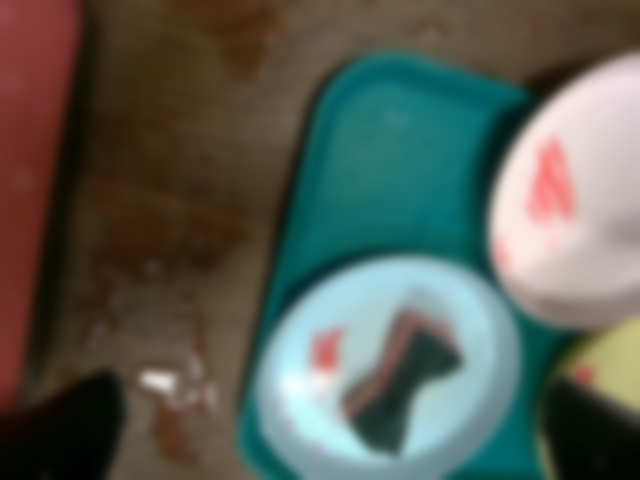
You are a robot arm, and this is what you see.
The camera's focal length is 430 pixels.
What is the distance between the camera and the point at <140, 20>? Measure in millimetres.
237 mm, roughly.
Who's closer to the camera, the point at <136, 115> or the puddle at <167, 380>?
The nearer one is the point at <136, 115>.
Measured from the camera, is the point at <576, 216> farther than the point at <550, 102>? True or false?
true
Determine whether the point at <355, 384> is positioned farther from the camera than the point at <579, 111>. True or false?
true
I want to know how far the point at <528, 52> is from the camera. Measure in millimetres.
Its depth is about 272 mm.
